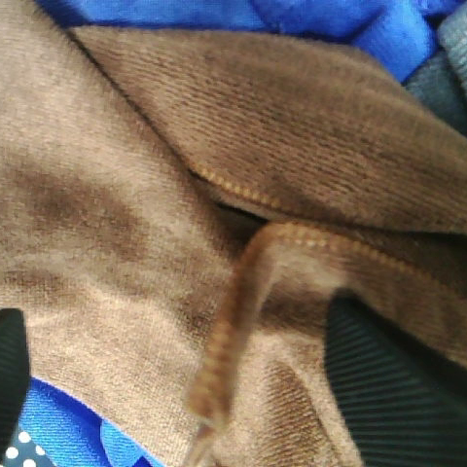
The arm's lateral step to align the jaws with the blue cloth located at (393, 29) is 5.4 cm to the right.
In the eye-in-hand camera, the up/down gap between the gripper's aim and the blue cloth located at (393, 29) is 7.2 cm up.
